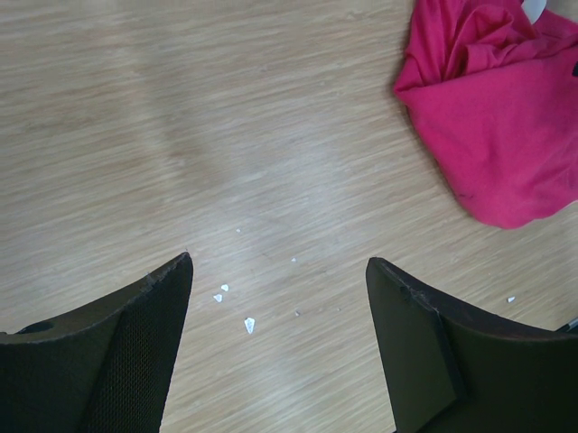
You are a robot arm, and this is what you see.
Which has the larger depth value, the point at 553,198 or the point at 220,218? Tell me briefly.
It would be the point at 553,198.
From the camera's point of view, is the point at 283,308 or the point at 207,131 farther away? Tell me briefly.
The point at 283,308, it's more distant.
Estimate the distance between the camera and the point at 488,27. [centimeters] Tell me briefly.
Roughly 32.3 centimeters from the viewpoint.
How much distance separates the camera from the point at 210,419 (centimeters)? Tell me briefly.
32.8 centimeters.
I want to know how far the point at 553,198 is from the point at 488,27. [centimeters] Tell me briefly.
Somewhere around 19.5 centimeters.
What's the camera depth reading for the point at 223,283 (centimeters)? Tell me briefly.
30.3 centimeters, roughly.
